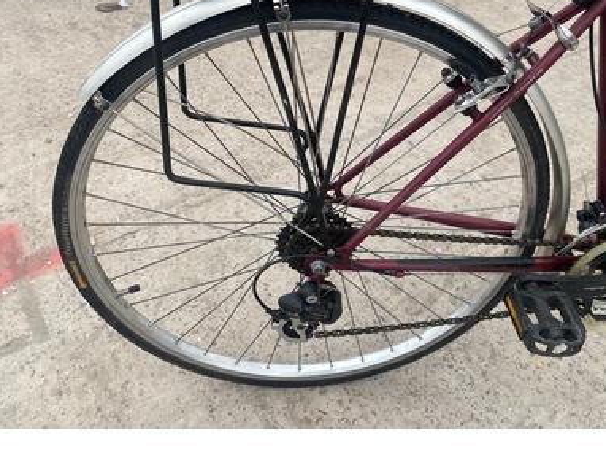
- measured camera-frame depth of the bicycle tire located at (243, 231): 161 cm
